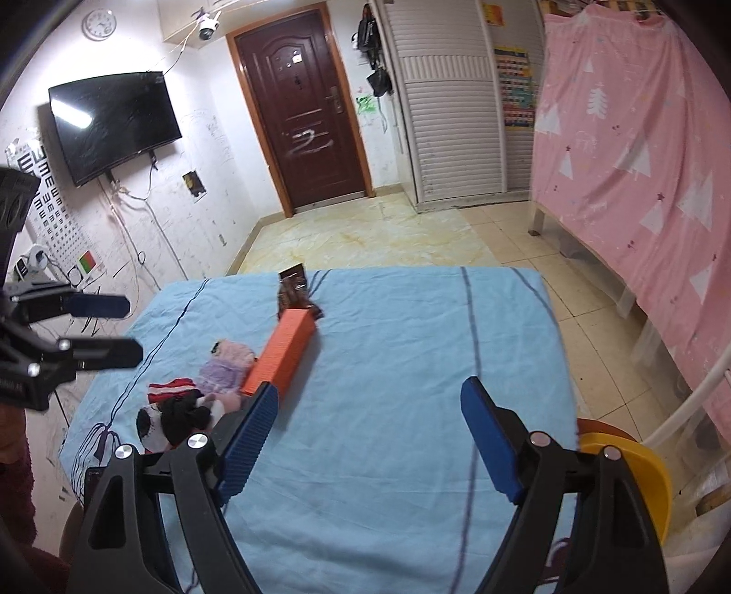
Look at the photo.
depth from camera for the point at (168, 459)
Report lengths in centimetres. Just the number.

6.0

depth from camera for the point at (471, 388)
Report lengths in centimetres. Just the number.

10.5

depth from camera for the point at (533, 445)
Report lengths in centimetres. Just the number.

6.6

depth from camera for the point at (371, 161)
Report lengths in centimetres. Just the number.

233.9

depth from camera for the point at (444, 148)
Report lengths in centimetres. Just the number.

173.0

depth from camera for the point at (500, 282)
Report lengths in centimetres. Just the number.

25.3

